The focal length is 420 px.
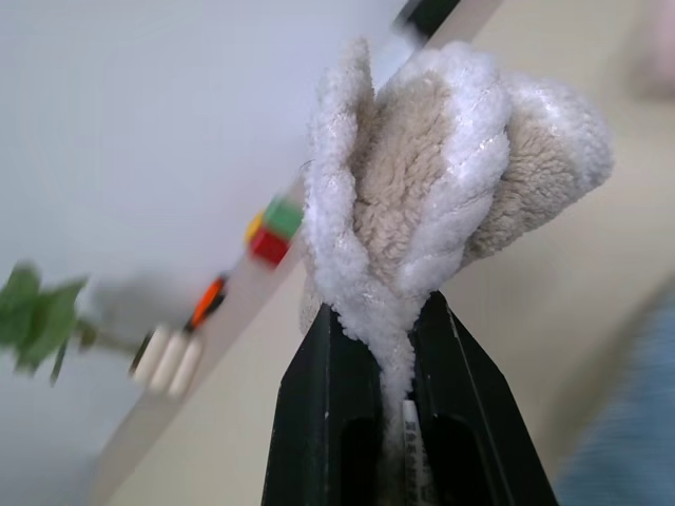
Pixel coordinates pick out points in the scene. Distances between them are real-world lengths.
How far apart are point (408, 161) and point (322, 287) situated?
2.7 centimetres

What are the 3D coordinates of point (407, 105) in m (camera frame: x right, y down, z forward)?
(0.014, -0.028, 0.079)

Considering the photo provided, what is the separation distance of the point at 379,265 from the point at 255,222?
0.518 m

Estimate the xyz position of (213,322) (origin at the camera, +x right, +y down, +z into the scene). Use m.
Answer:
(-0.185, 0.108, 0.647)

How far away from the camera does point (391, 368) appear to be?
64 mm

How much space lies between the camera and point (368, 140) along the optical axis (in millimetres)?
80

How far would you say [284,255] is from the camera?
0.541m

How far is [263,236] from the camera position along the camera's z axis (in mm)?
544

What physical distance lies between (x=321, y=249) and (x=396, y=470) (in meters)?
0.035

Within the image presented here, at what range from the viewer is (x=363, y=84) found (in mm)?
75

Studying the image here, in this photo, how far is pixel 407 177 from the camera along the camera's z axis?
72 mm

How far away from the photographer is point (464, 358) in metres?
0.064

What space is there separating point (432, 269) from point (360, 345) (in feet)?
0.056

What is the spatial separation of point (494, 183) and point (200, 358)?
61.3cm

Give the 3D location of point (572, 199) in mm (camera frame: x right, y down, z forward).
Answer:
(46, -10, 80)

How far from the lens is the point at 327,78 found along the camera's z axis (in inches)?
2.88

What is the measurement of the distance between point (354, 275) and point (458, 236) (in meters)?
0.018

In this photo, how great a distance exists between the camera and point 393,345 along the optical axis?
0.065 m
